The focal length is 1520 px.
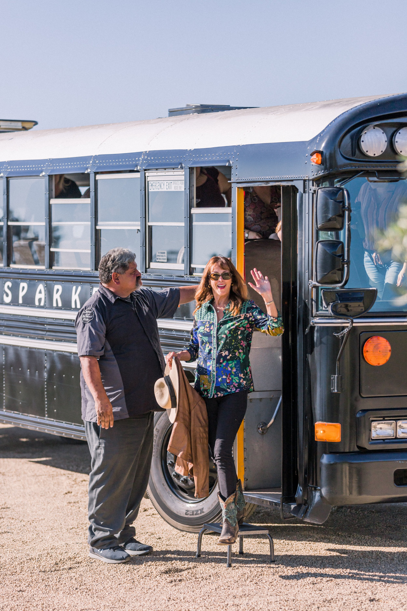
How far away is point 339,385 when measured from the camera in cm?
839

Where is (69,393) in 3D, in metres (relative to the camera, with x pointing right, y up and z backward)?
(-1.08, -0.71, -12.24)

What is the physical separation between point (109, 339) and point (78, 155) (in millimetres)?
3373

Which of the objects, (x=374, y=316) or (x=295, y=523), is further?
(x=295, y=523)

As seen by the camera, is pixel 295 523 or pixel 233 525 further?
pixel 295 523

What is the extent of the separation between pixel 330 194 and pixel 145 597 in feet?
7.78

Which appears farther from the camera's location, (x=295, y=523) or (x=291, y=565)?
(x=295, y=523)

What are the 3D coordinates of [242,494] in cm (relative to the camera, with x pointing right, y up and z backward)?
(23, -112, -899)

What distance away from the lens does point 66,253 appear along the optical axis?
488 inches

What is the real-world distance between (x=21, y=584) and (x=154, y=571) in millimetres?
807

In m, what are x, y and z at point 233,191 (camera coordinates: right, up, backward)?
(0.19, 0.72, -9.56)

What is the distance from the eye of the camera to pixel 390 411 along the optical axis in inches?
337

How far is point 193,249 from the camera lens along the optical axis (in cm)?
1048

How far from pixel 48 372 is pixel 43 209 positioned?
1.36 m

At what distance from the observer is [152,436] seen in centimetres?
974

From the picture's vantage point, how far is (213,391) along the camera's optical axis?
8974 millimetres

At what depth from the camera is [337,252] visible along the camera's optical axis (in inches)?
317

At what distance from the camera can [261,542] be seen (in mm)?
9864

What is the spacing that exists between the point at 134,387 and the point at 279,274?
1.50 m

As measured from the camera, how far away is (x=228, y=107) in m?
12.5

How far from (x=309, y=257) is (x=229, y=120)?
6.80 ft
